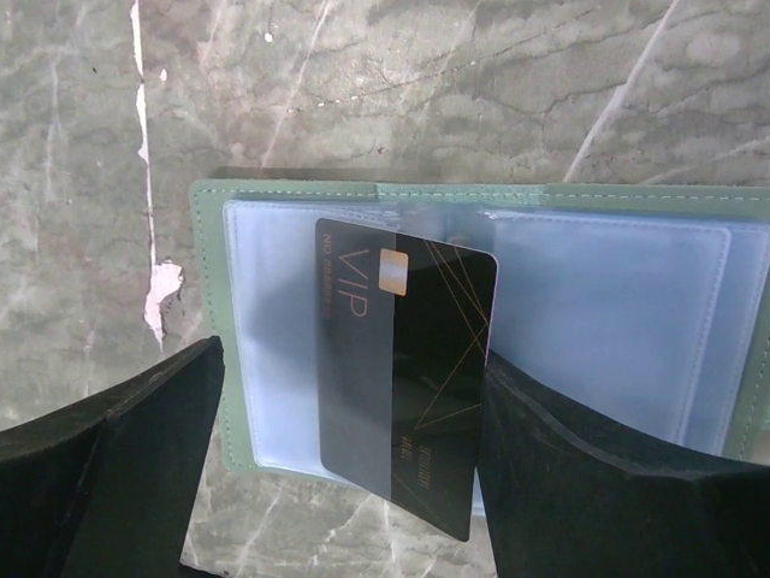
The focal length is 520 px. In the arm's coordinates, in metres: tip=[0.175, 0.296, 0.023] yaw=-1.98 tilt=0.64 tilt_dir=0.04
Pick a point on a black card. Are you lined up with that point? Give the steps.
Black card: pixel (404, 285)
Where the gripper would land if lowered vertically: (347, 342)
Error right in the image ≈ 0.018 m
Error up in the image ≈ 0.021 m
Image right, in the arm's axes = (cos(yaw), sin(yaw)) = (cos(-1.98), sin(-1.98)) = (-0.398, -0.917)
Image up, in the arm's axes = (-sin(yaw), cos(yaw)) = (0.917, -0.398)
Move = error right × image right + error up × image up = 0.018 × (-0.398, -0.917) + 0.021 × (0.917, -0.398) = (0.012, -0.025) m
Target = tip + move = (0.175, 0.296) + (0.012, -0.025) = (0.187, 0.271) m
Distance to move = √(0.012² + (-0.025)²) = 0.028 m
Lined up (within 0.02 m)? 0.028 ≥ 0.02, so no
